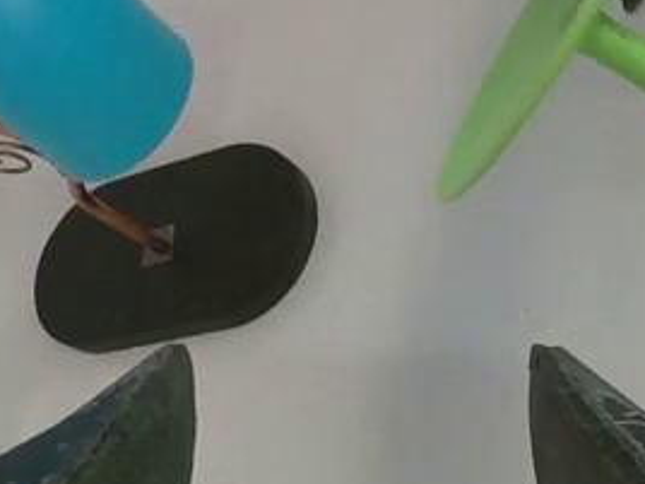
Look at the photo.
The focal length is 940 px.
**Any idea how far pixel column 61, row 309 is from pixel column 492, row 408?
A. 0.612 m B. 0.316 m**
B

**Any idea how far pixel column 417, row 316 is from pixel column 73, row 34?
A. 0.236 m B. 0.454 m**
A

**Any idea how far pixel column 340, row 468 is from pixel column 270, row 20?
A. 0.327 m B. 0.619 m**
A

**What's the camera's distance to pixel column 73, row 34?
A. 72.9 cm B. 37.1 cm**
B

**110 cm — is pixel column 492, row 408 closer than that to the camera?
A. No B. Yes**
B

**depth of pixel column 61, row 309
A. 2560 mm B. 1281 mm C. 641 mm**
C

